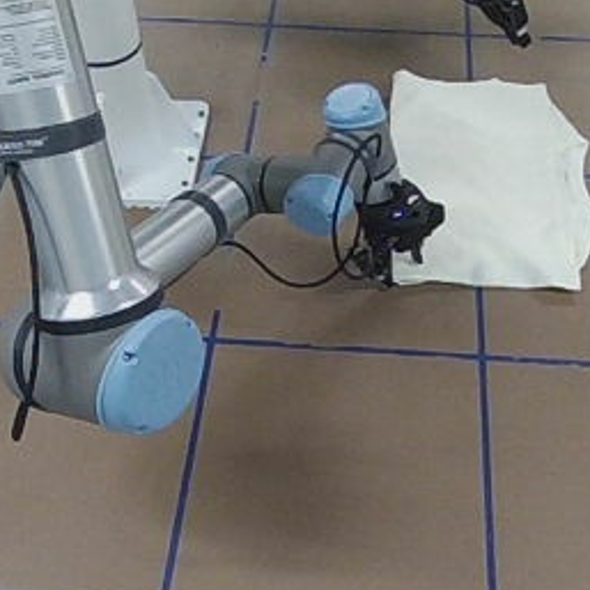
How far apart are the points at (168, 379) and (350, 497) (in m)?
0.42
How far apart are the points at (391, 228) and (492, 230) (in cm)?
29.8
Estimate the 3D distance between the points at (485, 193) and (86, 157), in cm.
88.9
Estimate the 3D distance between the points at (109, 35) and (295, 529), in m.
0.76
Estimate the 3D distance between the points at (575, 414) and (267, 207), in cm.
51.3
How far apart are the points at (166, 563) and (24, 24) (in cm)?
66.0
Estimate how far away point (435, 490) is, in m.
1.12
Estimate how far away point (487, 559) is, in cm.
106.0
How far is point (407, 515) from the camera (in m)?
1.10
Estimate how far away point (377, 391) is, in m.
1.21
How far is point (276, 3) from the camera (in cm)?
177.1
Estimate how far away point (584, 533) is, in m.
1.08
